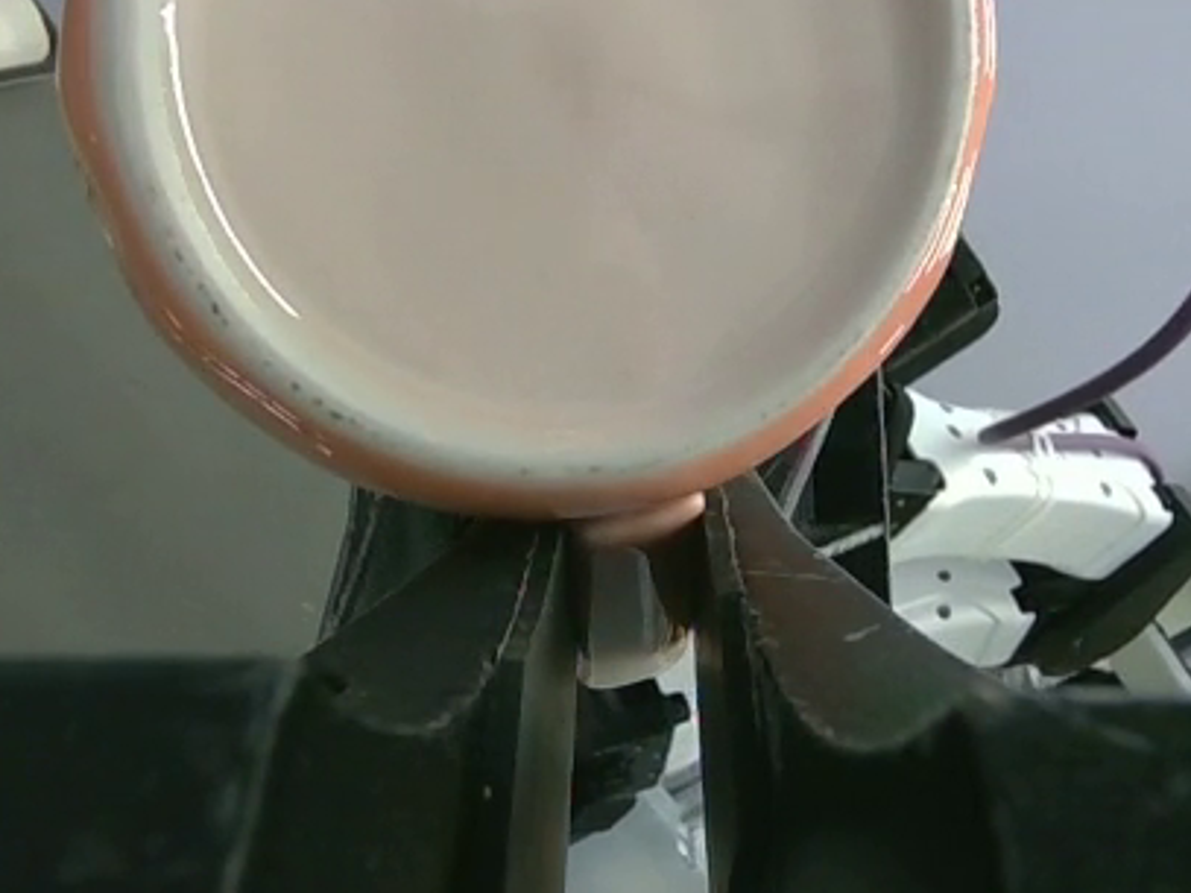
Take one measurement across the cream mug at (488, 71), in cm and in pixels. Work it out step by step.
Real size ≈ 7.0 cm
Edges: (62, 71), (990, 71)
Size in pixels = 990 - 62 = 928 px
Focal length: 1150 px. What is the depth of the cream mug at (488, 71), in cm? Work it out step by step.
Distance = focal length * real size / size in pixels = 1150 * 7.0 / 928 = 8.7 cm
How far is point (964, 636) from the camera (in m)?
0.533
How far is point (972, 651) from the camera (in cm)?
53.9
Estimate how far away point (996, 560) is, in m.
0.527
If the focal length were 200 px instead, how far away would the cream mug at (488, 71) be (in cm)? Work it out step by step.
Distance = focal length * real size / size in pixels = 200 * 7.0 / 928 = 1.5 cm
